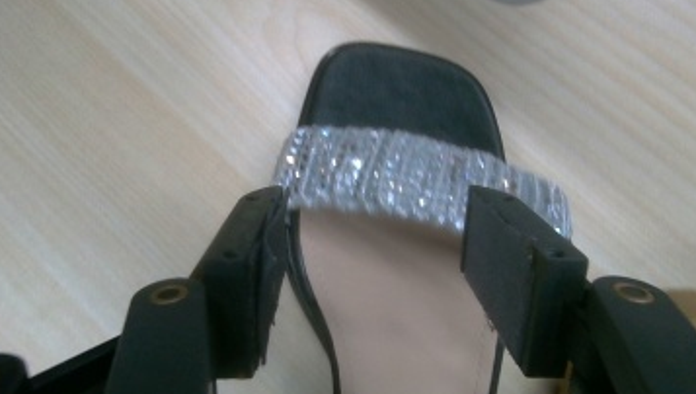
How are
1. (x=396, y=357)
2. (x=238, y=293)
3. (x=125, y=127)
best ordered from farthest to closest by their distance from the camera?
(x=125, y=127) → (x=396, y=357) → (x=238, y=293)

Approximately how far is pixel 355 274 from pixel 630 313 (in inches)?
3.97

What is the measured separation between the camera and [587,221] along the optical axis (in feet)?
0.563

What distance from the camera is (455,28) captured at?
18.3cm

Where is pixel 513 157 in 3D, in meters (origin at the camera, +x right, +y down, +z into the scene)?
(0.068, -0.016, 0.175)

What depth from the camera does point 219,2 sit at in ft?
0.600

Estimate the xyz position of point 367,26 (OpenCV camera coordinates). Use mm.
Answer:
(8, -74, 183)

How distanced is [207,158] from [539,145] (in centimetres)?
13.7

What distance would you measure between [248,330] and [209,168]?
11.3cm

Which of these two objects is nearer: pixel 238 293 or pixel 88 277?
pixel 238 293

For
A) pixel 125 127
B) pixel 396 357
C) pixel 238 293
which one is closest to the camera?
pixel 238 293

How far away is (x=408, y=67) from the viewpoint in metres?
0.164

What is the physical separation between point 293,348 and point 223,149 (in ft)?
0.276

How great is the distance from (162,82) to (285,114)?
55mm

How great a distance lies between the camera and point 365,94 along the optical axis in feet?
0.529

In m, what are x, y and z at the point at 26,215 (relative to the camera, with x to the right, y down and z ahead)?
(-0.130, 0.008, 0.167)

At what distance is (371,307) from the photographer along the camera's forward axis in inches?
6.07

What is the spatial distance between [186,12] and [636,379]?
0.197 meters

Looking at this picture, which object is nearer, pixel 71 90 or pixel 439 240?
pixel 439 240

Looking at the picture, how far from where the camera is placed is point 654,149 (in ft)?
0.579

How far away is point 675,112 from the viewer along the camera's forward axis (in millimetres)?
179

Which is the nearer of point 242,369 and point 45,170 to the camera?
point 242,369

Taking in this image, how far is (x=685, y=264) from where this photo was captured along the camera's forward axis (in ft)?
0.556
